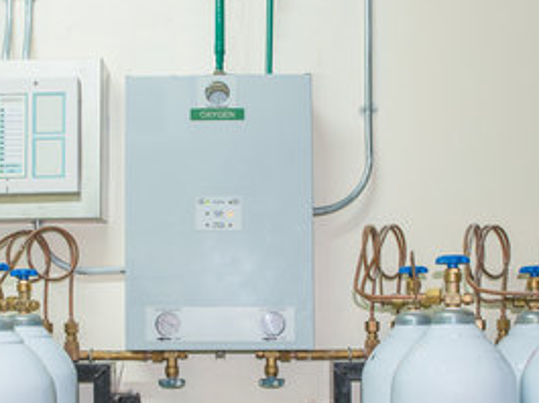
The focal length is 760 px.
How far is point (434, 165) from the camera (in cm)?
186.4
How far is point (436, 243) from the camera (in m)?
1.856
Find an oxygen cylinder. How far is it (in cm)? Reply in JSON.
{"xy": [527, 324], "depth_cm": 148.7}
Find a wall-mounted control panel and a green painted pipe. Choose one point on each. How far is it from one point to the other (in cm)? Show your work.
Wall-mounted control panel: at (218, 212), depth ≈ 168.5 cm
Green painted pipe: at (218, 25), depth ≈ 178.2 cm
Gap in the image plane ≈ 45.0 cm
Depth gap = 178.2 - 168.5 = 9.7 cm
Distance = sqrt(gap in the image plane^2 + depth gap^2) = sqrt(45.0^2 + 9.7^2) = 46.0 cm
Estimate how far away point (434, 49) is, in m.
1.875
